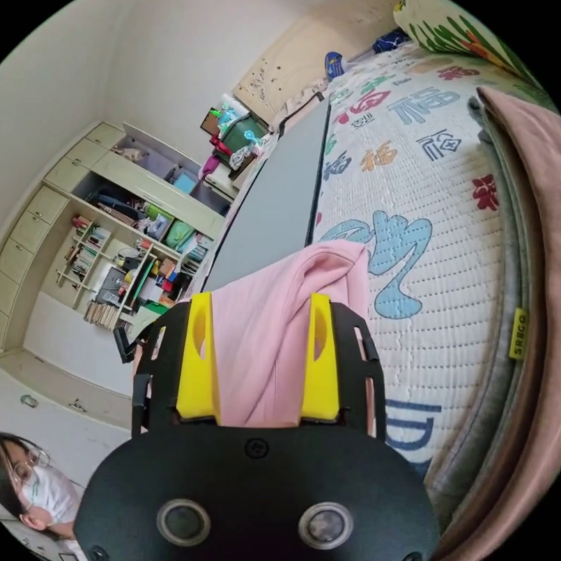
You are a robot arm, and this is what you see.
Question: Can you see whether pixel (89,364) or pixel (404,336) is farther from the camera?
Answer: pixel (89,364)

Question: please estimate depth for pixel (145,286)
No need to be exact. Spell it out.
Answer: two hundred sixty-two centimetres

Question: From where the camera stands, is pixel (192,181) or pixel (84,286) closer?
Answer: pixel (84,286)

